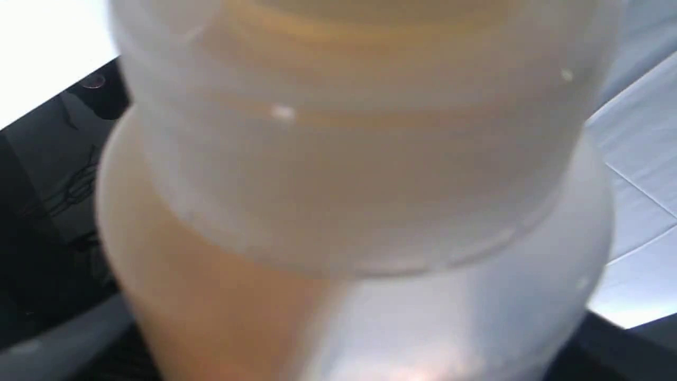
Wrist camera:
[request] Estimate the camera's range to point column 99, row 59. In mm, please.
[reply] About 295 mm
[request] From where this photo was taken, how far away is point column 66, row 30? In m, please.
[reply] About 0.266 m
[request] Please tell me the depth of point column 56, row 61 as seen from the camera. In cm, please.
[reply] About 27.7 cm
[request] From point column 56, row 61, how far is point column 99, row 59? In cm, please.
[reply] About 2.5 cm
